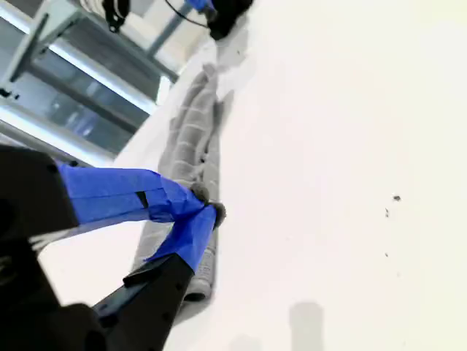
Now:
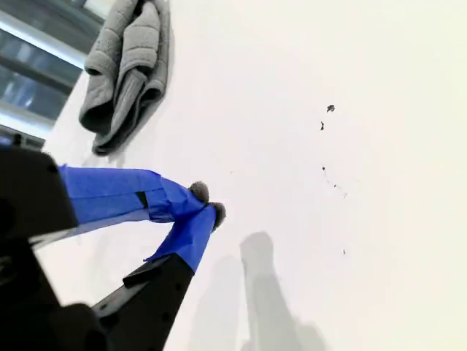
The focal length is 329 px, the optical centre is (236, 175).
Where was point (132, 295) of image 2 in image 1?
on the gripper
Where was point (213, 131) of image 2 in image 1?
[274, 199]
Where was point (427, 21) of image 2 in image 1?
out of view
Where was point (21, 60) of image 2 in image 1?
[88, 94]
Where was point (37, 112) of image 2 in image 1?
[93, 142]
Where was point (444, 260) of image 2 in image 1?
out of view
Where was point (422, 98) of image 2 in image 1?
out of view
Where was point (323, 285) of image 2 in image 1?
out of view
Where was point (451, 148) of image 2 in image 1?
out of view
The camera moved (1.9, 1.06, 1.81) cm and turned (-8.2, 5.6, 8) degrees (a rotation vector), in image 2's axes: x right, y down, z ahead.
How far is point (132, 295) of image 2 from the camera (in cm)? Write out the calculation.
Same point in image 1: it moves with the camera, so can't triangulate
Depth by eye: about 8.4 cm
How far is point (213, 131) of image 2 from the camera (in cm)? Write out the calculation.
Same point in image 1: (274, 199)
Lens distortion: small
Corrected for the turn = (274, 199) rotated by (8.2, -5.6, -8) degrees = (241, 149)
Disparity in x = 241 - 213 = 28 px
Pixels from centre = 241 - 236 = 5 px
Depth = (focal length * move right - pixels from centre * move ahead) / disparity = (329 * 1.9 - 5 * 1.81) / 28 = (625.1 - 9.05) / 28 = 616.05 / 28 = 22.0 cm
